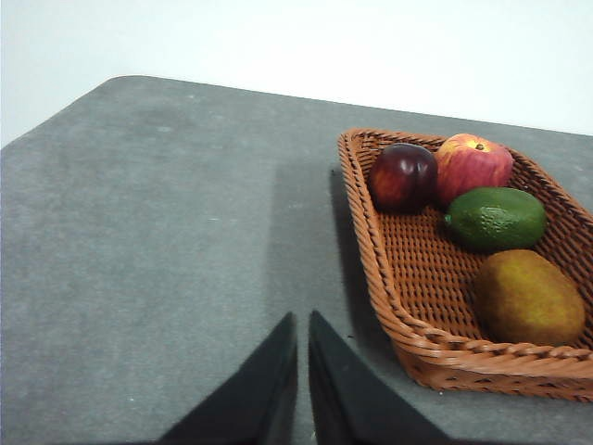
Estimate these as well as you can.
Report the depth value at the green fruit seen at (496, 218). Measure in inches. I'd estimate 13.1 in.
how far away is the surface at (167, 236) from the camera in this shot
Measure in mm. The depth is 337 mm.
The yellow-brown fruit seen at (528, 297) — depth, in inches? About 10.0 in.
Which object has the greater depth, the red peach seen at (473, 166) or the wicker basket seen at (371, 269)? The farther one is the red peach.
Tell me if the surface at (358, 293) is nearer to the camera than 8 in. No
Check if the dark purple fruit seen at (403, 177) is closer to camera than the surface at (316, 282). No
